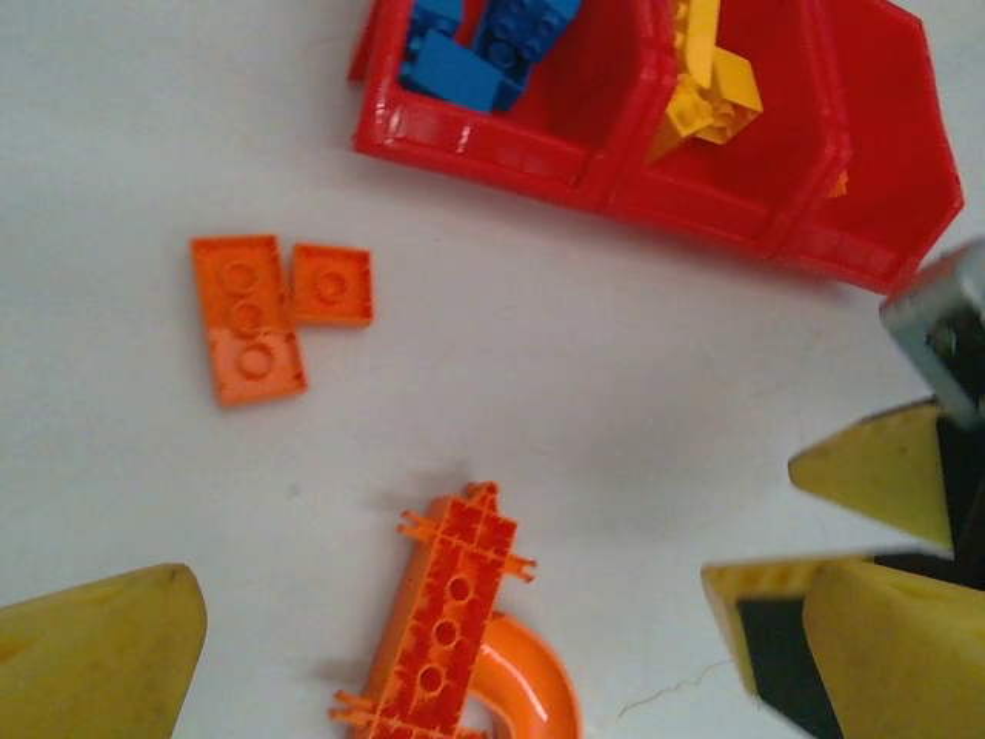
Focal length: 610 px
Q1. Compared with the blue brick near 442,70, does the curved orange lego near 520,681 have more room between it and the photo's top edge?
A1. yes

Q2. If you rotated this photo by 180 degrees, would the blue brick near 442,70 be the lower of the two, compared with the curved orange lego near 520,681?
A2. yes

